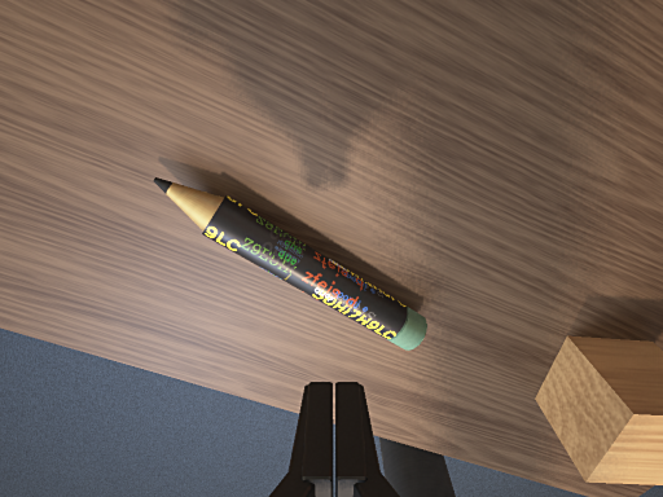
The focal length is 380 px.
The Euclidean distance from the spot at (302,353) to the block seen at (607,408) measures 14.8 cm.
The block seen at (607,408) is at a depth of 17.4 cm.
Between the spot at (203,203) and the spot at (658,368), the one closer to the camera is the spot at (203,203).
Measured from the camera, the farther of the marker seen at (298,264) and the spot at (649,365) is the spot at (649,365).
The z-distance from the camera to the spot at (650,126) is 15.2 cm.
